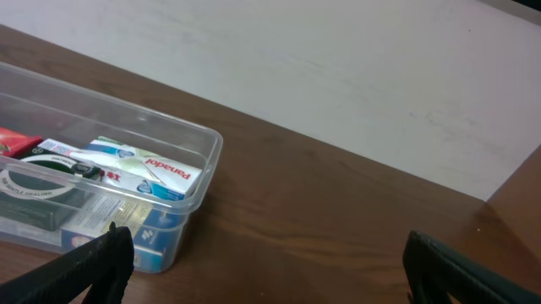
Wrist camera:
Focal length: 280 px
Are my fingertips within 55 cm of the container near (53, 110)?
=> Yes
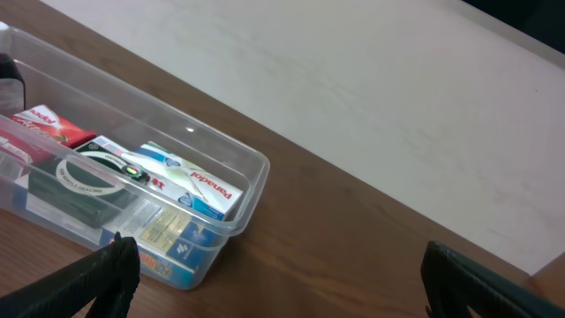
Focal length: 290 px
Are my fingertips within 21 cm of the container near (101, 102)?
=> No
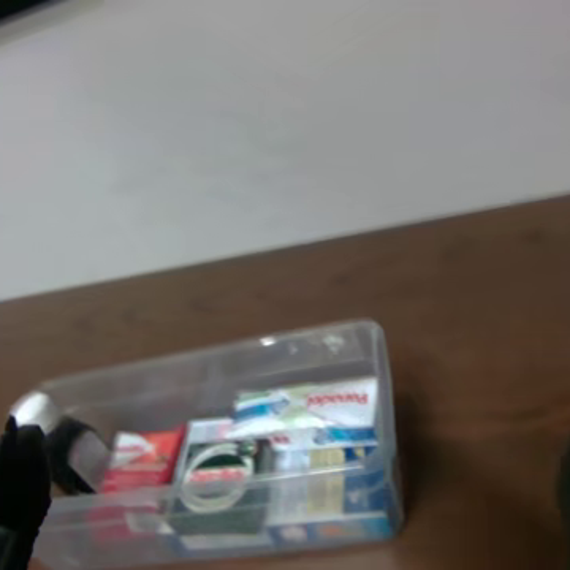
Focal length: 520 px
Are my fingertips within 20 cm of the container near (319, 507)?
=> No
